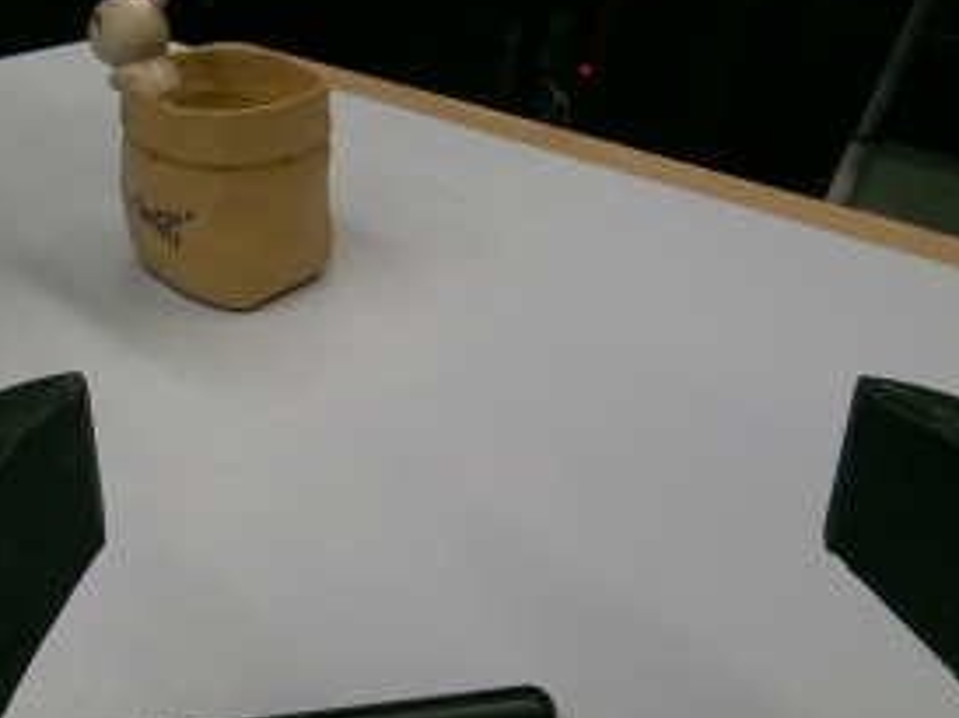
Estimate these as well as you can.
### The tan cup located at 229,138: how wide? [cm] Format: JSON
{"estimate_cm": 7.4}

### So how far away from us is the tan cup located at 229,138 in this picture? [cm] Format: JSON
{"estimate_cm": 24.8}

